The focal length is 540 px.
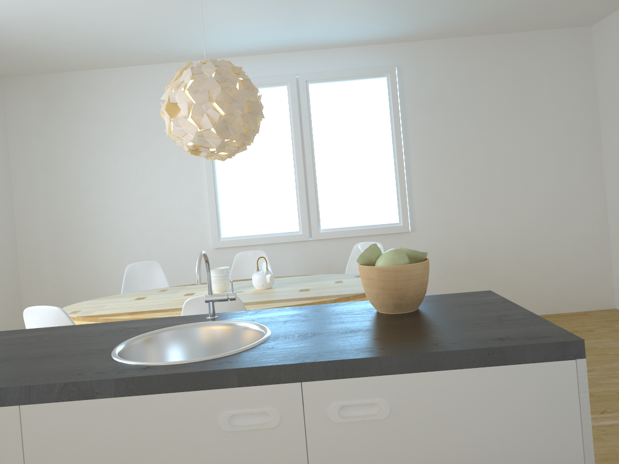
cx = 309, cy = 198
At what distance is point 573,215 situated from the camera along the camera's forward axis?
16.7 feet

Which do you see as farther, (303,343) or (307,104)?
(307,104)

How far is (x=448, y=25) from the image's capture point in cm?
468

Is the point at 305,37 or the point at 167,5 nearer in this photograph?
the point at 167,5

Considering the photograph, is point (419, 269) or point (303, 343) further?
point (419, 269)

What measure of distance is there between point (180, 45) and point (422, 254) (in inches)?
146

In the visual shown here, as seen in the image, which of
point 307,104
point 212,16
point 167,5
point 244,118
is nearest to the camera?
point 244,118

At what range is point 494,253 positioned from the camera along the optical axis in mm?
5099

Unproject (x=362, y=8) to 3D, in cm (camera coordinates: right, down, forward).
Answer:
(41, -145, 407)

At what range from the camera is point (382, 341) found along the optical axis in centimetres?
124

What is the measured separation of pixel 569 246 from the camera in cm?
509

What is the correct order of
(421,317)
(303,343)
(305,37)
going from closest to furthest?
(303,343) < (421,317) < (305,37)

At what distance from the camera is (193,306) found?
242 centimetres

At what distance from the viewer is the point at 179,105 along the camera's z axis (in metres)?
3.14

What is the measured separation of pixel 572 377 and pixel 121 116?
4.79 metres

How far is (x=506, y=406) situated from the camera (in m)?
1.12

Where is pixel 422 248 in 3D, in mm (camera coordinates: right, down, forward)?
(1082, 475, 5107)

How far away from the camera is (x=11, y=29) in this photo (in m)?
3.89

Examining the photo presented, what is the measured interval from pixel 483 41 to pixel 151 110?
10.6 feet

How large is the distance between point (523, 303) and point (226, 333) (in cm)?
425

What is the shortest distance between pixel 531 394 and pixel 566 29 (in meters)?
4.87

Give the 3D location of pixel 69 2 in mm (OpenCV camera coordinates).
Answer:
(-1565, -1278, 3484)

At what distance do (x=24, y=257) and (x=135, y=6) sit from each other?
9.35 ft
